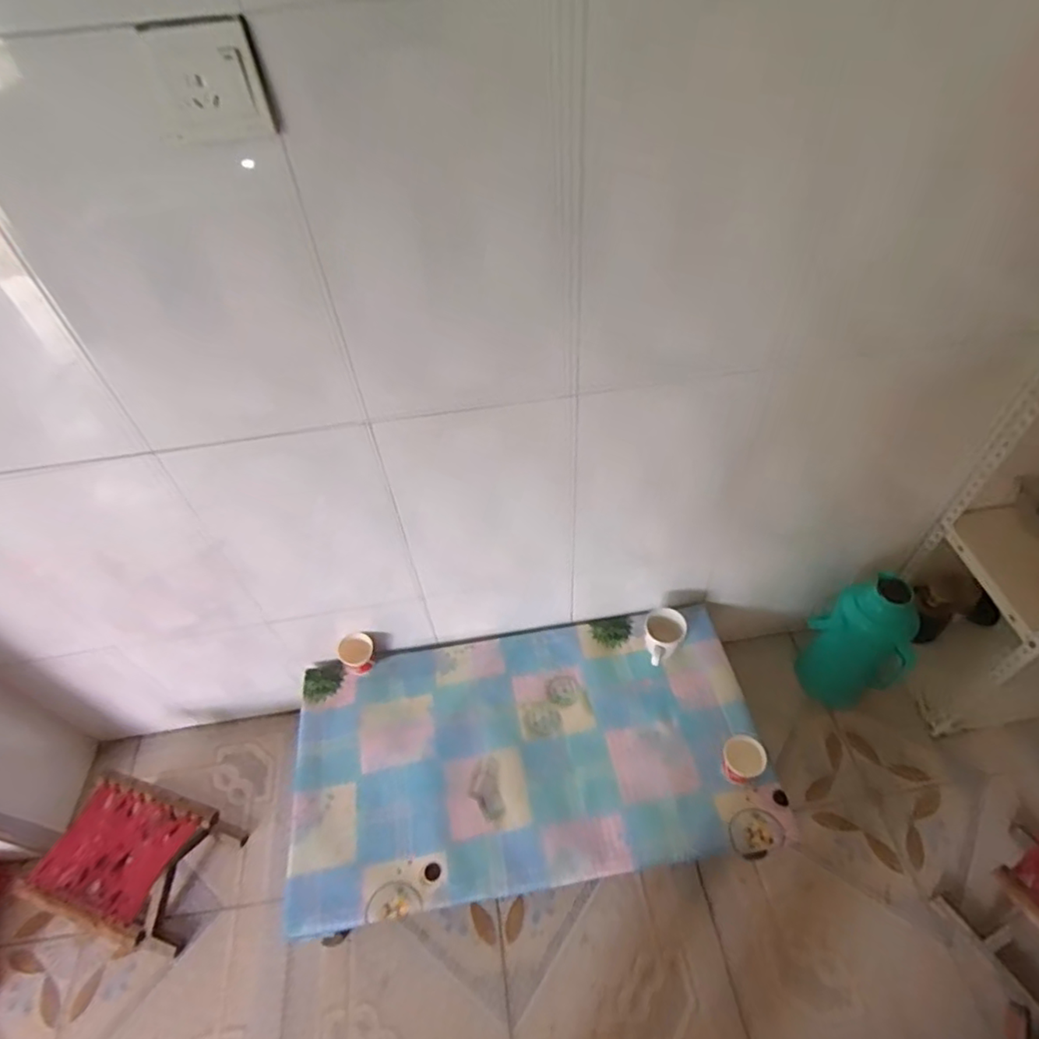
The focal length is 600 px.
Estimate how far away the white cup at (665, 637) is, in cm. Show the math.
Endpoints: (661, 607), (661, 665)
Actual span: about 11.7 cm
Apparent span = 665 - 607 = 58 px
Distance from the camera = focal length * actual span / apparent span = 600 * 11.7 / 58 = 121.0 cm
